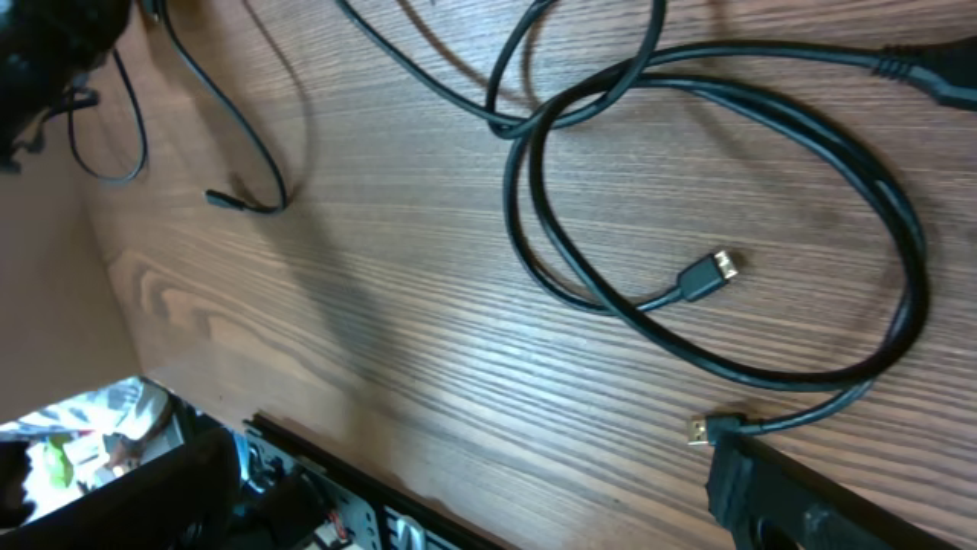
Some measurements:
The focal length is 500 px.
Q: For alignment with the plug seen at (935, 67), what lateral step should the arm take?
A: Measured sideways from the fingers, the position of the plug seen at (935, 67) is 142 mm to the right.
Q: What depth does the camera see the plug seen at (935, 67) at?
A: The plug seen at (935, 67) is at a depth of 155 mm.
Q: vertical offset, wrist-cam image, gripper line to the plug seen at (935, 67)
A: To line the gripper up with the plug seen at (935, 67) in its own frame, it must move 66 mm up.
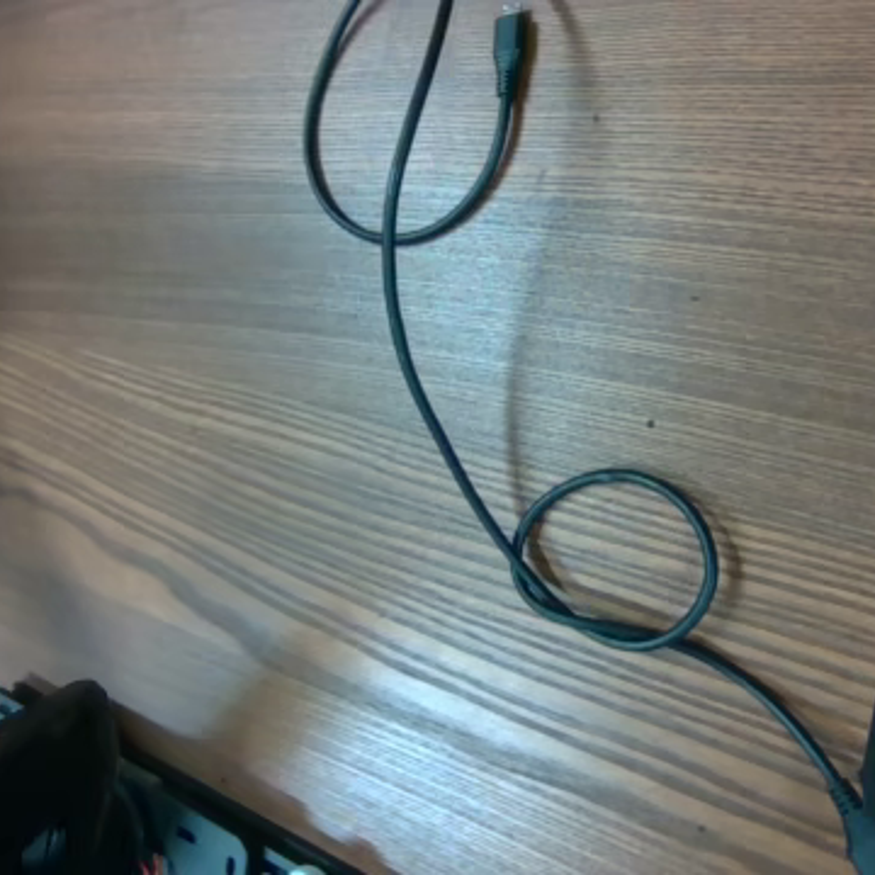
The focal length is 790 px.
Q: What depth does the camera see the plug seen at (509, 44) at?
A: The plug seen at (509, 44) is at a depth of 366 mm.
Q: vertical offset, wrist-cam image, gripper line to the plug seen at (509, 44)
A: To line the gripper up with the plug seen at (509, 44) in its own frame, it must move 85 mm up.
